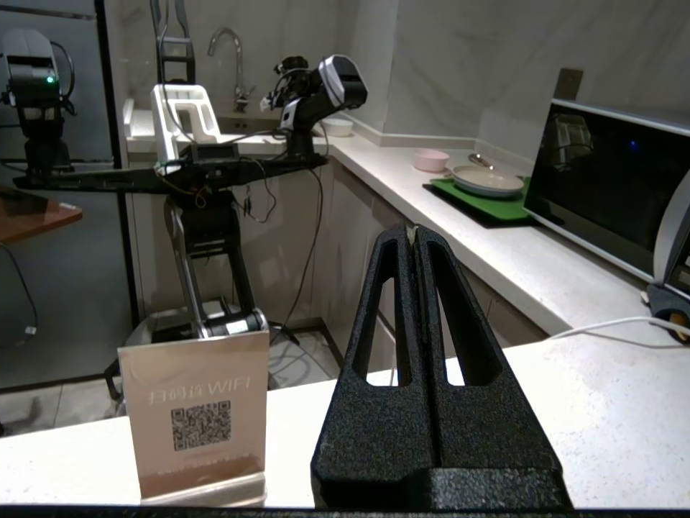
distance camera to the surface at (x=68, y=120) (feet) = 5
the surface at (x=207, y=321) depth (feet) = 4
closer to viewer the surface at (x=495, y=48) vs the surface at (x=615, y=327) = surface at (x=615, y=327)
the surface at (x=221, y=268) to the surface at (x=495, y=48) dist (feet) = 4
